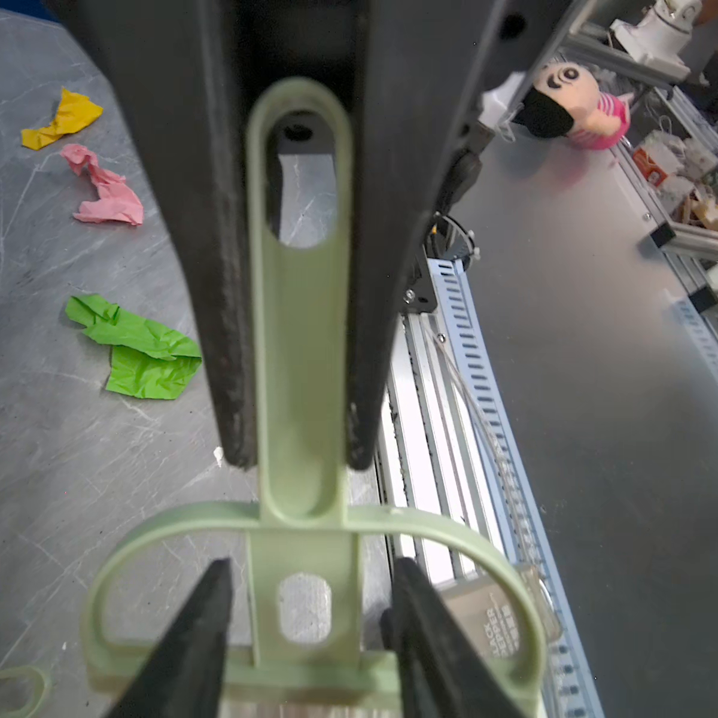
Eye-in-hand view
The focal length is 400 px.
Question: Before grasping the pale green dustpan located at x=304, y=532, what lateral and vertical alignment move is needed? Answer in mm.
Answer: 1 mm to the left / 20 mm up

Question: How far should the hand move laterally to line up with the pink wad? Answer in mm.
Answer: 169 mm to the left

